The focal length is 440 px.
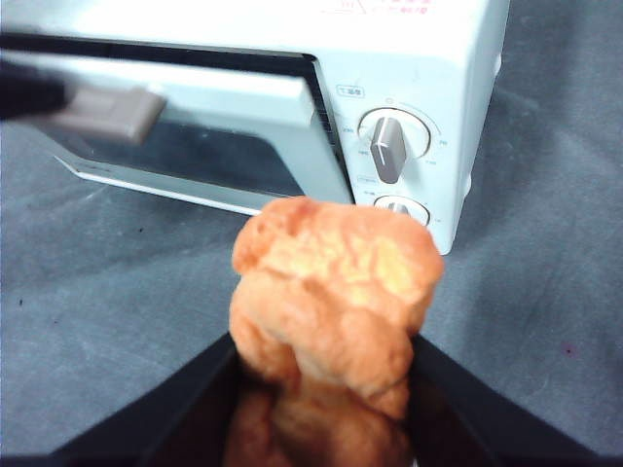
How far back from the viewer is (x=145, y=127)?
0.217 meters

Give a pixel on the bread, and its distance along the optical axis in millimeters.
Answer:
(331,282), 94 millimeters

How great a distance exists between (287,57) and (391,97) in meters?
0.051

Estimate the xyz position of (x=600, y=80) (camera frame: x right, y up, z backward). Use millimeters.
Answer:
(257, 139, -402)

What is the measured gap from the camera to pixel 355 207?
102mm

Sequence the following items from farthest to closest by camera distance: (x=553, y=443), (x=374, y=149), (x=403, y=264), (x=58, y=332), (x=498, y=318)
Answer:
1. (x=58, y=332)
2. (x=498, y=318)
3. (x=374, y=149)
4. (x=403, y=264)
5. (x=553, y=443)

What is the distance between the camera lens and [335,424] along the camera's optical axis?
3.44 inches

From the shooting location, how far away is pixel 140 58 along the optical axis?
23.4 cm

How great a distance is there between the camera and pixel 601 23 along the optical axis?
17.21 inches

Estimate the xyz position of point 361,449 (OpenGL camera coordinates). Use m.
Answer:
(0.008, -0.042, -0.086)

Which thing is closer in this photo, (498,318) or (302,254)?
(302,254)

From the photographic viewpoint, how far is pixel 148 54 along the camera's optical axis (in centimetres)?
23.1

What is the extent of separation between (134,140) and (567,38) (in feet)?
1.404

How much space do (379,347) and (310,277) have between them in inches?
0.81

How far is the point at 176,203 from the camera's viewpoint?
432 mm

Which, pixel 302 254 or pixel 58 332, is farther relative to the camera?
pixel 58 332

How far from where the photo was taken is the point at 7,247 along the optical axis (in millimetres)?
450
